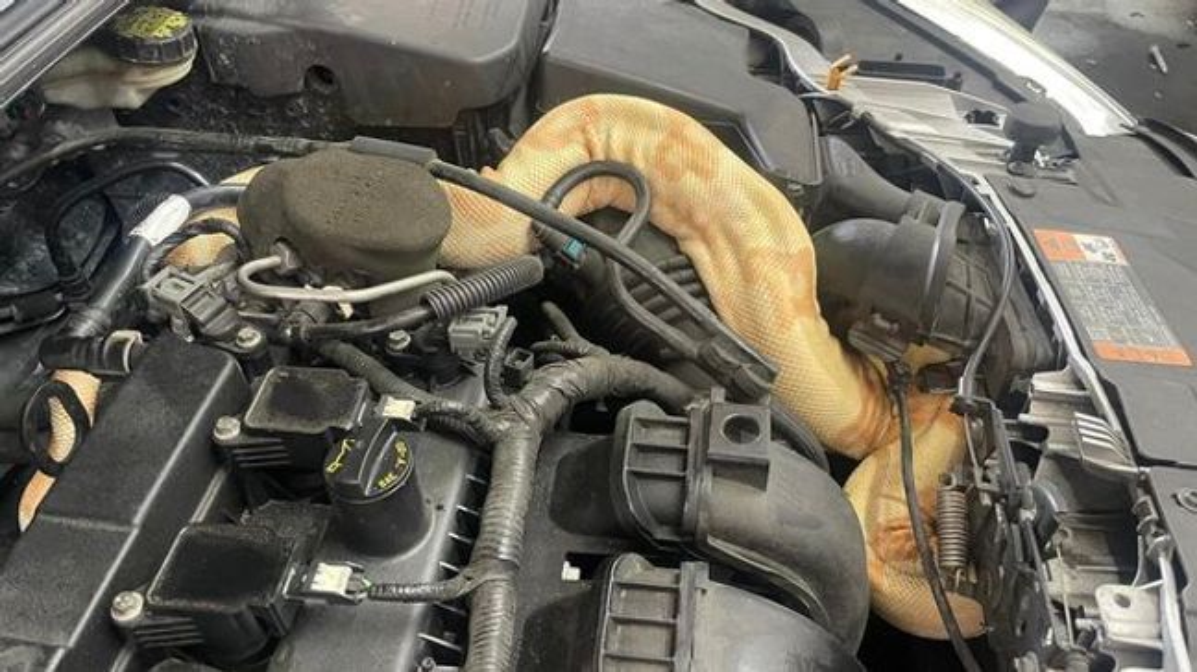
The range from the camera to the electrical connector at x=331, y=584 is 75 cm.
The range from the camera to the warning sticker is 95 cm.
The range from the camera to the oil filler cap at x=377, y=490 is 76 cm.
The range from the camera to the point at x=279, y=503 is 84 cm.
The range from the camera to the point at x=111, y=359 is 84 cm.
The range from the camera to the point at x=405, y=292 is 90 cm.
